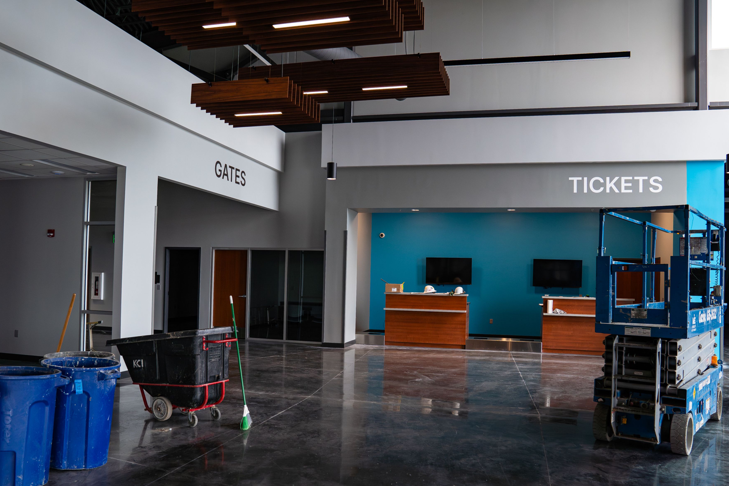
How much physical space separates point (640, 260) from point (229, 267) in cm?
896

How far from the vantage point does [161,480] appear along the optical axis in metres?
3.82

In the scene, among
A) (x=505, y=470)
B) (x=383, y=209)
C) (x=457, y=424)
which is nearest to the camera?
(x=505, y=470)

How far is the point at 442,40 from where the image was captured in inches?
425

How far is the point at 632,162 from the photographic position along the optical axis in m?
9.56

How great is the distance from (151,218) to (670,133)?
8.84 m

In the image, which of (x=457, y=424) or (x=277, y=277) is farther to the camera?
(x=277, y=277)

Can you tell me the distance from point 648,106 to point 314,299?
7643mm

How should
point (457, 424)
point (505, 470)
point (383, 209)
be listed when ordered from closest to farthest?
point (505, 470) → point (457, 424) → point (383, 209)

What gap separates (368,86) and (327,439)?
4.96 m

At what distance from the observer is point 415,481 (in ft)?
12.7

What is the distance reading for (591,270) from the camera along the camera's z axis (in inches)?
445

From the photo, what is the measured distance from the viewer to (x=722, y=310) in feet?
19.7

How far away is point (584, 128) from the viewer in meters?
9.61

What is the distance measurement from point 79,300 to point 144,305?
1.14 metres

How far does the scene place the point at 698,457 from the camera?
446 centimetres

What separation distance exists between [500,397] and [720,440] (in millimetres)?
2340

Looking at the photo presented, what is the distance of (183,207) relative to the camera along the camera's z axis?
485 inches

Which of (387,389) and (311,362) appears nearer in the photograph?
(387,389)

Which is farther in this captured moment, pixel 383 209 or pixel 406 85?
pixel 383 209

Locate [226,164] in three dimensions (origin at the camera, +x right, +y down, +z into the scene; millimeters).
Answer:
(-2484, -1422, 9539)

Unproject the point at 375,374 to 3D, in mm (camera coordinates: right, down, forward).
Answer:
(164, 1981, 7933)

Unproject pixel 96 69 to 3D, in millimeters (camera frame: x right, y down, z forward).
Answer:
(-3123, -2021, 6187)
